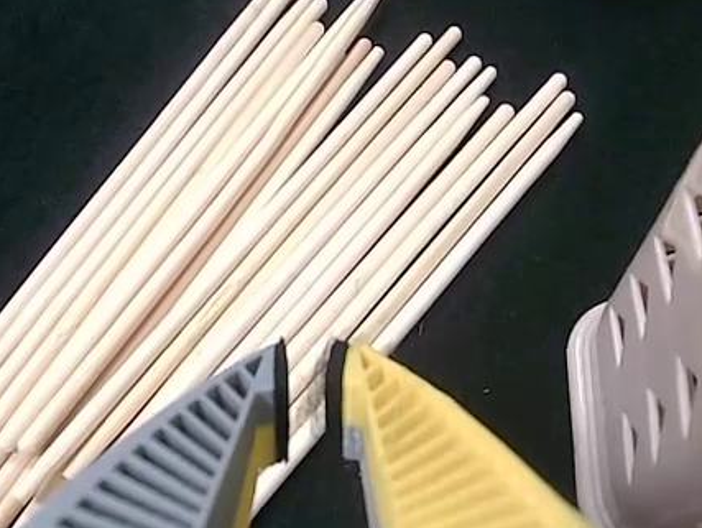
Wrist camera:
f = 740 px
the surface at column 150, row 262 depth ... 219 mm
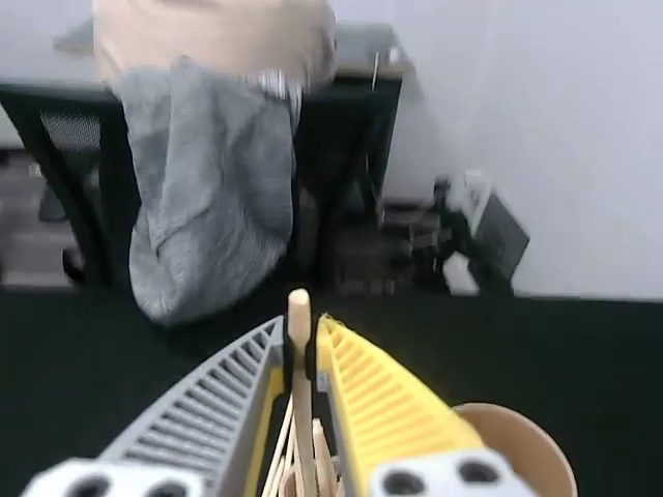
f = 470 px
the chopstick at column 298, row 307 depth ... 131 mm
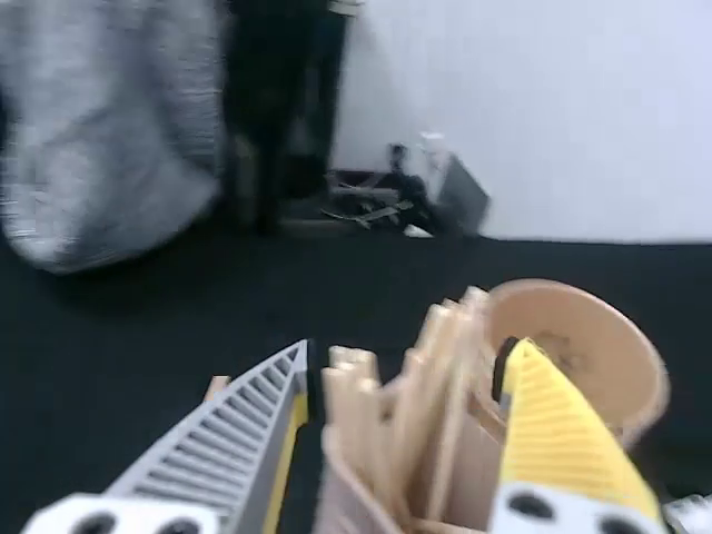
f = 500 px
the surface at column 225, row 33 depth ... 478 mm
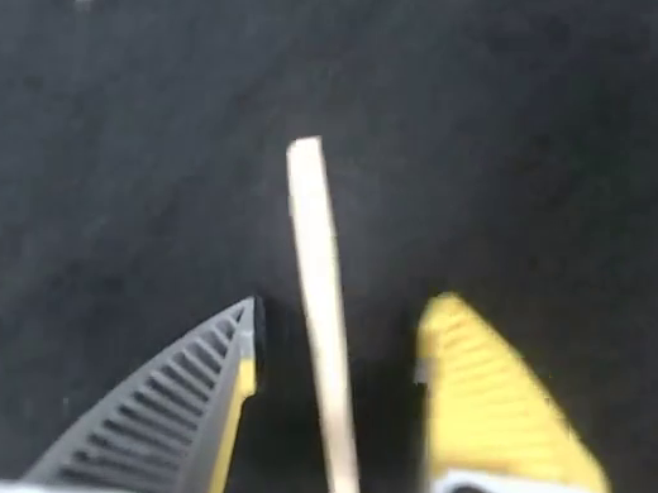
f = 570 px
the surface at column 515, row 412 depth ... 98 mm
